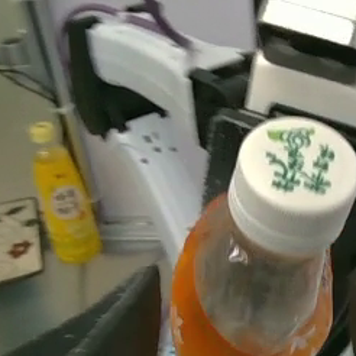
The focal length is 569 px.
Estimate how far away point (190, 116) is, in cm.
39.1
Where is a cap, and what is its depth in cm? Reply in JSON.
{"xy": [296, 184], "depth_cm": 12.6}
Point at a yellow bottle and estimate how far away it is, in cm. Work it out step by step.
Pixel: (62, 191)
Edge pixels: (40, 199), (83, 186)
Span in pixels = √((83 - 40)² + (199 - 186)²) = 45 px
Physical span ≈ 6.1 cm
Depth = focal length · physical span / span in pixels = 569 · 6.1 / 45 = 77.1 cm
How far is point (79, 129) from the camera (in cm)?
84.1
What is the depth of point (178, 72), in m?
0.402
